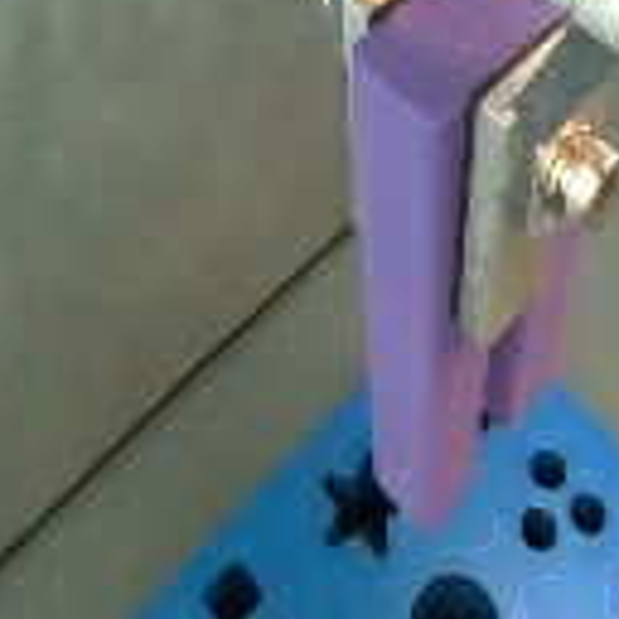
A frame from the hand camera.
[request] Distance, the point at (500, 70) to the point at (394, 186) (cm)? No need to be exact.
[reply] 2 cm
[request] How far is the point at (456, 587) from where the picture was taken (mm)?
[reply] 358 mm
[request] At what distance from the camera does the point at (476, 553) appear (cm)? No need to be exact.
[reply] 36 cm
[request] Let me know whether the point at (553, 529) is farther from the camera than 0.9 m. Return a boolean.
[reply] false
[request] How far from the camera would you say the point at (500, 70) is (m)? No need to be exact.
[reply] 0.12 m
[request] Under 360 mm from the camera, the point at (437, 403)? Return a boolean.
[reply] true
